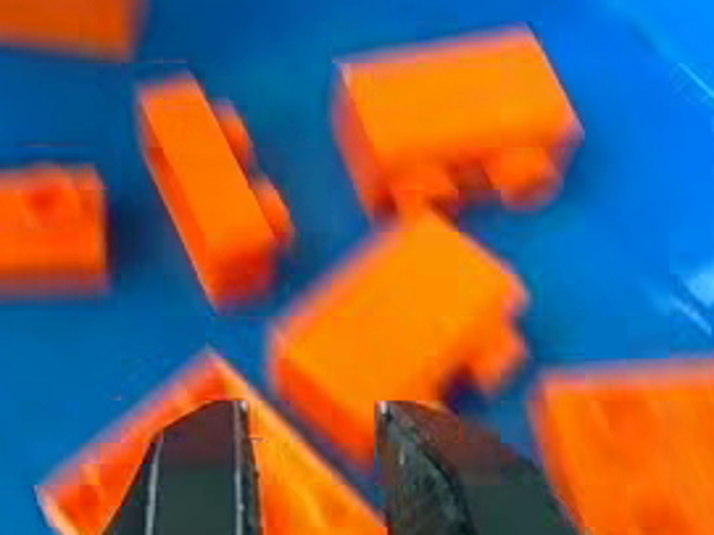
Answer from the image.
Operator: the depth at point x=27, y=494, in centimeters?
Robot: 14.8 centimeters
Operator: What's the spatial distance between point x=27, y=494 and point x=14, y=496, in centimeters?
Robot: 0.2 centimeters
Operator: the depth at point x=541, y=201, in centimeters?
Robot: 18.9 centimeters
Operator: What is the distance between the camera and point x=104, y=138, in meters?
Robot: 0.185 meters
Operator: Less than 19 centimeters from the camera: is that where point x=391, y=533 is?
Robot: yep
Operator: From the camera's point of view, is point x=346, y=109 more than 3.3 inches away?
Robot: yep
